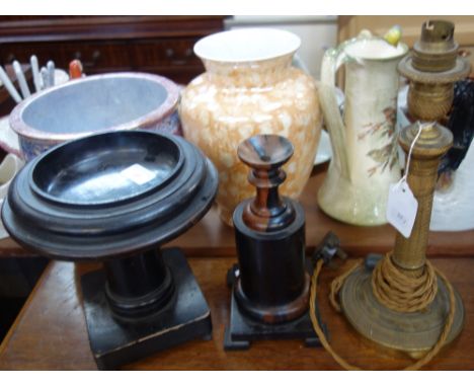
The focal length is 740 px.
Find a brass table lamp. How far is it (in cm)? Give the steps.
Pixel: (408, 263)
Endpoints: (394, 349), (432, 124)
Size in the image = sqrt((432 - 394)^2 + (349 - 124)^2) = 228 px
Actual size ≈ 25.9 cm
Distance from the camera = focal length * actual size / size in the image = 740 * 25.9 / 228 = 84.1 cm
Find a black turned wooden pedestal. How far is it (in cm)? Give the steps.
Pixel: (268, 254)
Endpoints: (266, 135), (270, 337)
Size in the image = sqrt((270 - 266)^2 + (337 - 135)^2) = 202 px
Actual size ≈ 22.9 cm
Distance from the camera = focal length * actual size / size in the image = 740 * 22.9 / 202 = 83.9 cm
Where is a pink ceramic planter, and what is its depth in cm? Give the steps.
Pixel: (95, 109)
Endpoints: (10, 124), (178, 93)
Size in the image = sqrt((178 - 10)^2 + (124 - 93)^2) = 171 px
Actual size ≈ 24.5 cm
Distance from the camera = focal length * actual size / size in the image = 740 * 24.5 / 171 = 106.0 cm
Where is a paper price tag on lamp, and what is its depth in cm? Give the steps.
Pixel: (404, 197)
Endpoints: (398, 230), (418, 122)
Size in the image = sqrt((418 - 398)^2 + (230 - 122)^2) = 110 px
Actual size ≈ 12.0 cm
Distance from the camera = focal length * actual size / size in the image = 740 * 12.0 / 110 = 80.7 cm
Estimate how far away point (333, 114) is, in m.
0.928
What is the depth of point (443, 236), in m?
0.976
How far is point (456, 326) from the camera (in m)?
0.842
